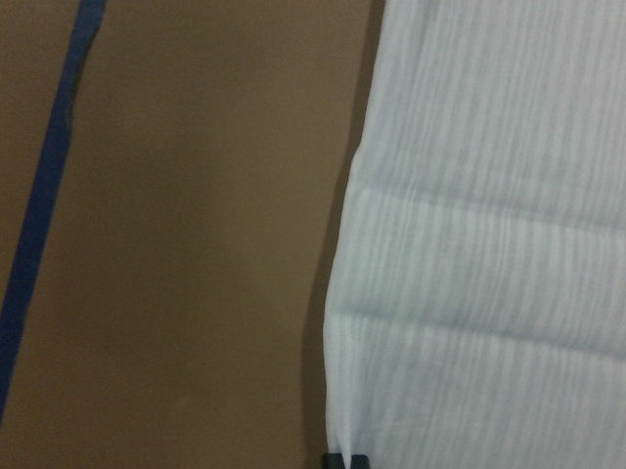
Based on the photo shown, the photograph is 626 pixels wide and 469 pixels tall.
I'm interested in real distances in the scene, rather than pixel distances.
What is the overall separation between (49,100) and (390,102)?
0.407ft

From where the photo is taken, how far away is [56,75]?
167 millimetres

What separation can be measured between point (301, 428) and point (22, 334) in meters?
0.104

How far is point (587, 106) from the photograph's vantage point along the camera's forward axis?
0.518 feet

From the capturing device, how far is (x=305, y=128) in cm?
16.2

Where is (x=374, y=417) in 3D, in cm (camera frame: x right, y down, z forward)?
(2.0, 6.1, 15.2)

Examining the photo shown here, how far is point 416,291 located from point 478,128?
6.1 cm

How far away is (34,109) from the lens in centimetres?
16.6

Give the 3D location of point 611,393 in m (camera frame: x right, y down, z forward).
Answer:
(0.099, 0.052, 0.150)

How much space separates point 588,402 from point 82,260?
0.180 meters

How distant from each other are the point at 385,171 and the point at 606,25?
0.094 m

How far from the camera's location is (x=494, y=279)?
0.154 m

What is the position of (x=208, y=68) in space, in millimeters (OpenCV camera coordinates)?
(-38, -61, 165)

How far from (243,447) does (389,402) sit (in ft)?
0.171

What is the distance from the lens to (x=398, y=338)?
15.3 cm

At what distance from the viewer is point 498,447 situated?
15.0 centimetres

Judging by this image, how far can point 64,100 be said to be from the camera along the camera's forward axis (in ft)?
0.545

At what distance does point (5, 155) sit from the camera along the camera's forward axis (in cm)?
16.6
